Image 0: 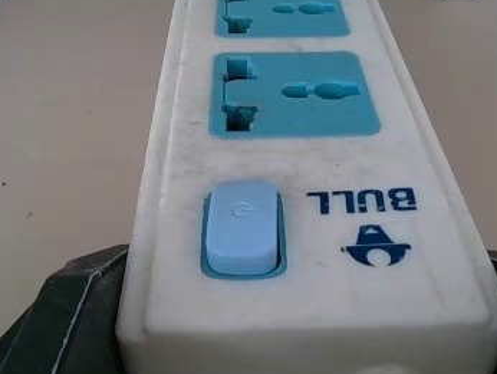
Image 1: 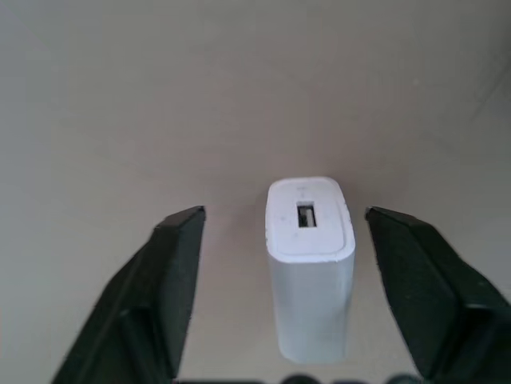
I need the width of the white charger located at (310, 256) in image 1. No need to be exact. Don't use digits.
two centimetres
